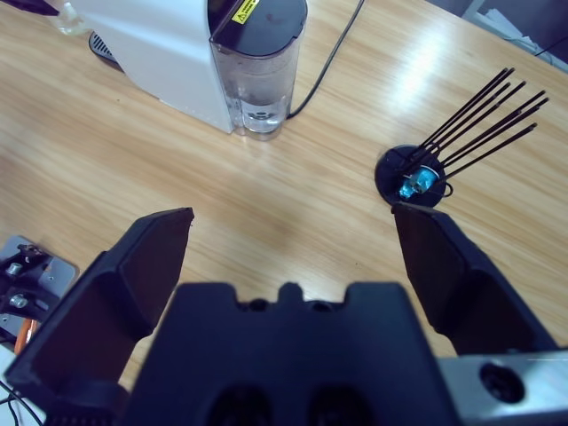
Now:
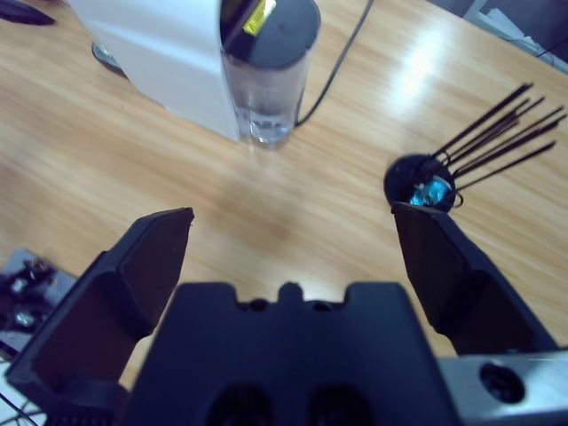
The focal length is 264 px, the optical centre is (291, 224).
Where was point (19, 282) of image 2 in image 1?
[14, 266]
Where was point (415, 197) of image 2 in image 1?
[405, 186]
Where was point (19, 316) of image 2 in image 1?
[13, 299]
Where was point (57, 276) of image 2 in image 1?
[51, 261]
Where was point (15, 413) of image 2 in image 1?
[8, 394]
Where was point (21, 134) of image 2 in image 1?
[20, 125]
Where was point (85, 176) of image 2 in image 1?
[81, 166]
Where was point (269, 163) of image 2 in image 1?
[262, 154]
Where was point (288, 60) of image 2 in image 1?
[276, 49]
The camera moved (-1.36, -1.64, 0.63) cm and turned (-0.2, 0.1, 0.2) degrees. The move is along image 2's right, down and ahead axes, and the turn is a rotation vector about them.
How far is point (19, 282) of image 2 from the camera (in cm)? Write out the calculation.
Same point in image 1: (14, 266)
Lens distortion: too large to triangulate
Depth ≈ 30.9 cm
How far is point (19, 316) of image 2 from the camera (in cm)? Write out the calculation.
Same point in image 1: (13, 299)
Lens distortion: too large to triangulate
Depth ≈ 29.6 cm
